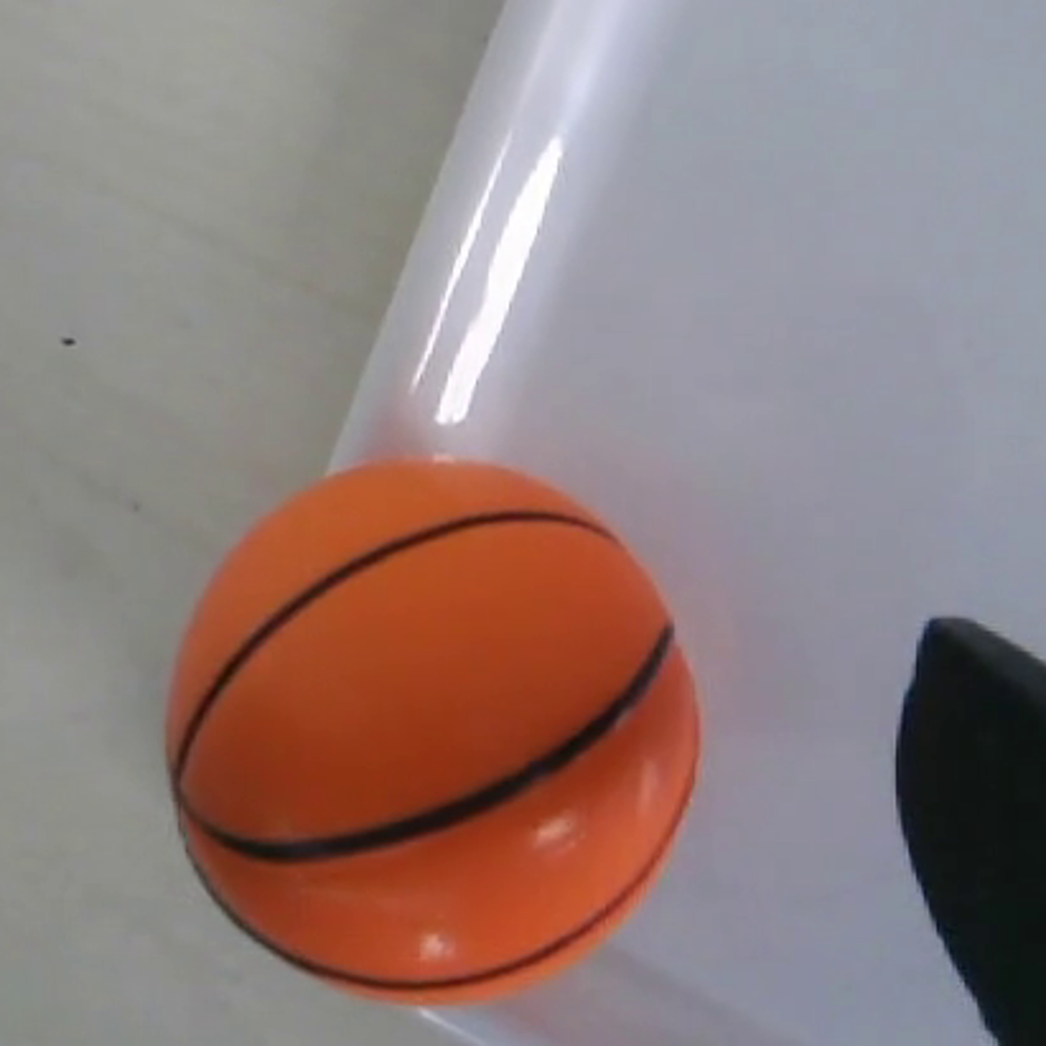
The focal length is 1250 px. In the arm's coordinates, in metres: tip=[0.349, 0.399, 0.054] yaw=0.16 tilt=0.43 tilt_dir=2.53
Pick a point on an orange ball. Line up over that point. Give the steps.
Orange ball: at (428, 721)
Spot straight below the gripper: (438, 718)
Gap right in the image: about 0.000 m
Gap up in the image: about 0.001 m
Image right, in the arm's axes = (cos(yaw), sin(yaw)) = (cos(0.16), sin(0.16)) = (0.987, 0.159)
Image up, in the arm's axes = (-sin(yaw), cos(yaw)) = (-0.159, 0.987)
Move = gap right * image right + gap up * image up = 0.000 * (0.987, 0.159) + 0.001 * (-0.159, 0.987) = (0.000, 0.001) m
New position = tip + move = (0.349, 0.399) + (0.000, 0.001) = (0.349, 0.400) m
Length of the move = sqrt(0.000^2 + 0.001^2) = 0.001 m
Already lined up (within 0.02 m)? 0.001 < 0.02, so yes
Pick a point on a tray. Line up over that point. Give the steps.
Tray: at (958, 207)
Spot straight below the gripper: (438, 718)
Gap right in the image: about 0.049 m
Gap up in the image: about 0.053 m
Image right, in the arm's axes = (cos(yaw), sin(yaw)) = (cos(0.16), sin(0.16)) = (0.987, 0.159)
Image up, in the arm's axes = (-sin(yaw), cos(yaw)) = (-0.159, 0.987)
Move = gap right * image right + gap up * image up = 0.049 * (0.987, 0.159) + 0.053 * (-0.159, 0.987) = (0.040, 0.060) m
New position = tip + move = (0.349, 0.399) + (0.040, 0.060) = (0.389, 0.459) m
Length of the move = sqrt(0.040^2 + 0.060^2) = 0.072 m
Already lined up (within 0.02 m)? 0.072 >= 0.02, so no
